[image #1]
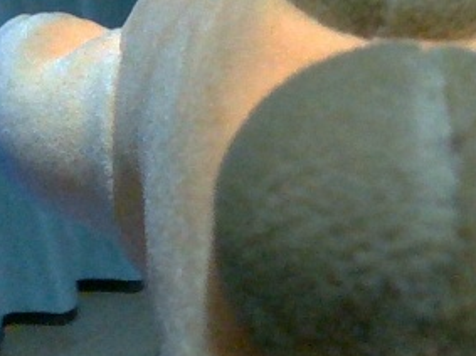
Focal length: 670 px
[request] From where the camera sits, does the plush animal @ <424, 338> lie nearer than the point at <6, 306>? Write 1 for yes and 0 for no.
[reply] 1
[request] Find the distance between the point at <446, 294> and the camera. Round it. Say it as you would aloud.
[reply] five centimetres
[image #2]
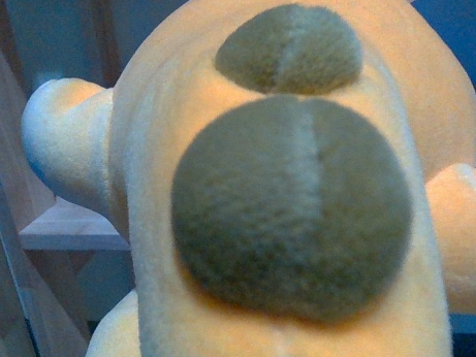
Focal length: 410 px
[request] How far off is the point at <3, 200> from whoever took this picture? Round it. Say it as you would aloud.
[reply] thirty-seven centimetres
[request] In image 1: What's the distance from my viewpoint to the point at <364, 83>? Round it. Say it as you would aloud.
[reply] five centimetres
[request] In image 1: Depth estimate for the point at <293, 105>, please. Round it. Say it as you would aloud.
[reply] five centimetres
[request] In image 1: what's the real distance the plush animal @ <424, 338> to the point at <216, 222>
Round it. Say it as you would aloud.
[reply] two centimetres
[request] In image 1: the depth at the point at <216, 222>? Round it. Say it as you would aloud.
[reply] six centimetres
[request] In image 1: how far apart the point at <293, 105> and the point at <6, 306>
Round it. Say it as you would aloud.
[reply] one hundred twenty-eight centimetres
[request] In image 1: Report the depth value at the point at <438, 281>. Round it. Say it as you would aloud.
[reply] five centimetres
